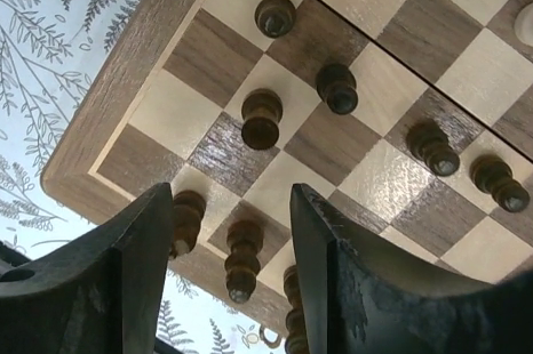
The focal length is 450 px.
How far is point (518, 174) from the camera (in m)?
0.19
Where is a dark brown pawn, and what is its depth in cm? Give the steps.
Pixel: (492, 174)
Endpoints: (476, 160), (524, 208)
Size in pixels = sqrt((524 - 476)^2 + (208 - 160)^2) = 68 px
True size: about 2.7 cm
Depth = focal length * true size / size in pixels = 450 * 2.7 / 68 = 17.9 cm
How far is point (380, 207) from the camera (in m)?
0.20
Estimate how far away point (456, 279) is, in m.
0.07
